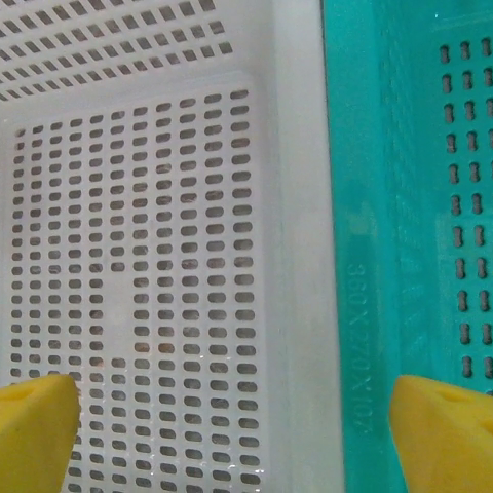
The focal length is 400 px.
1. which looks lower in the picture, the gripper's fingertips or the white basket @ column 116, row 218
the gripper's fingertips
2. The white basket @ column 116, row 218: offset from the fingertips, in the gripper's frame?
left 7.3 centimetres; down 2.3 centimetres; forward 16.2 centimetres
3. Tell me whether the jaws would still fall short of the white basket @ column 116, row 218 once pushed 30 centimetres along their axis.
no
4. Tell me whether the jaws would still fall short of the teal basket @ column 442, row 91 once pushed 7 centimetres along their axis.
yes
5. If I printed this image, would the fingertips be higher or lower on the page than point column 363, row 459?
higher
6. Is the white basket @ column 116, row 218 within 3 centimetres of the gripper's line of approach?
no
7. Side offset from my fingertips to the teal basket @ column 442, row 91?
right 10.3 centimetres
